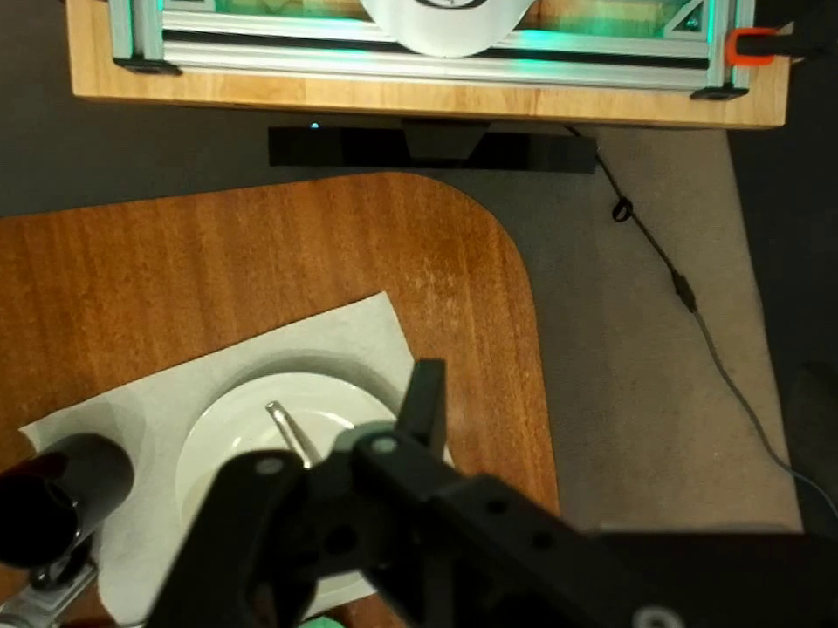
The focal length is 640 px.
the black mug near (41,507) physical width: 8.0 cm
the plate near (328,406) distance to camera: 60.1 cm
